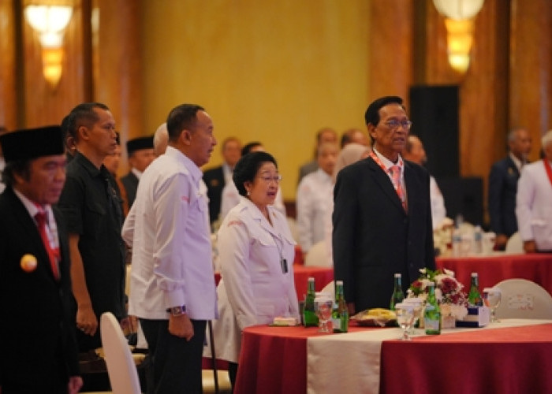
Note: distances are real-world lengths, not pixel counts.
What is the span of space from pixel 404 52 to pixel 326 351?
14919 mm

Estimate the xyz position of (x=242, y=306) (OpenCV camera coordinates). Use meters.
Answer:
(-0.16, 0.51, 10.52)

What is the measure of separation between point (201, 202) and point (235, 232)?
1.43 metres

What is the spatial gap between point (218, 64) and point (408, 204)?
1482 cm

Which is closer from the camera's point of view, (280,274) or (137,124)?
(280,274)

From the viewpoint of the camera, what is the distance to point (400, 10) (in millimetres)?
23845

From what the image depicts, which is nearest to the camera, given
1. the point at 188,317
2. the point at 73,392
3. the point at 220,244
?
the point at 73,392

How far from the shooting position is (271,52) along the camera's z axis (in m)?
25.5

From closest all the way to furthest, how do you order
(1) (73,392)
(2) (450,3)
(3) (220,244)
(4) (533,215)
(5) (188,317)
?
(1) (73,392) → (5) (188,317) → (3) (220,244) → (4) (533,215) → (2) (450,3)

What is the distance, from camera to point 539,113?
23.2 m

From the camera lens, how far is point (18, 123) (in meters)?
24.2

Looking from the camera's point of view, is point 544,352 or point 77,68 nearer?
point 544,352

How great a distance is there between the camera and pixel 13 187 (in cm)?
747

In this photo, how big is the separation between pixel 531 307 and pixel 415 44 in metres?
13.6

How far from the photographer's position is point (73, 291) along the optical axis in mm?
9536

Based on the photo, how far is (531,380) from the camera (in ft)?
28.8

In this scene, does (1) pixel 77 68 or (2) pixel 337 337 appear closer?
(2) pixel 337 337

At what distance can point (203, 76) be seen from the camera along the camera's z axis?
25.6 metres

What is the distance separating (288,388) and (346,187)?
167 centimetres

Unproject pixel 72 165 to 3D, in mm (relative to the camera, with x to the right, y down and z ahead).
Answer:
(-907, -142, 9997)

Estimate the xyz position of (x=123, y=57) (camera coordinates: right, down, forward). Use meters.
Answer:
(-1.68, -1.54, 24.75)

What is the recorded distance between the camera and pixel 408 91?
77.2 ft

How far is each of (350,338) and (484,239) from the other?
8.54m
